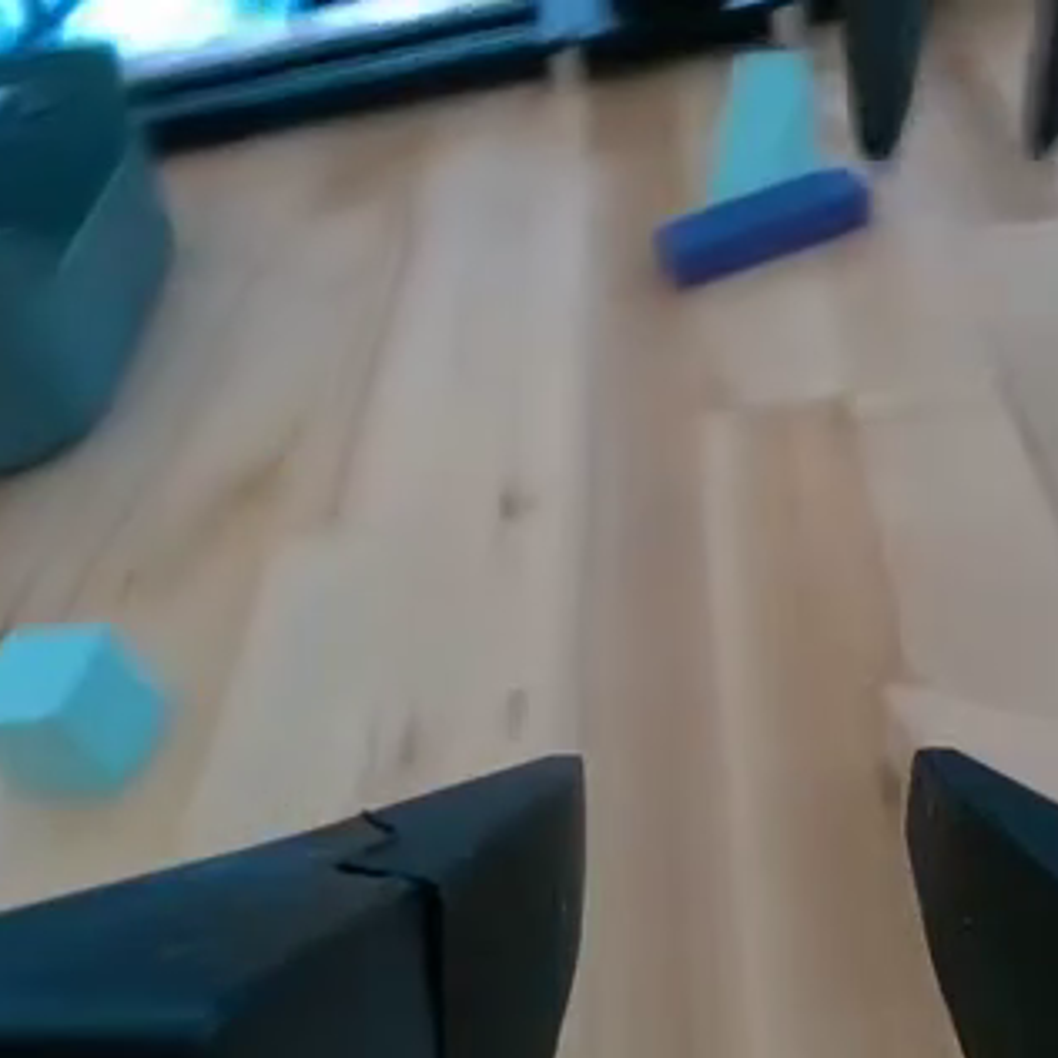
The cyan cube at 65,708 has a depth from the camera of 25.1 cm.
The breadth of the cyan cube at 65,708 is about 4.5 cm.
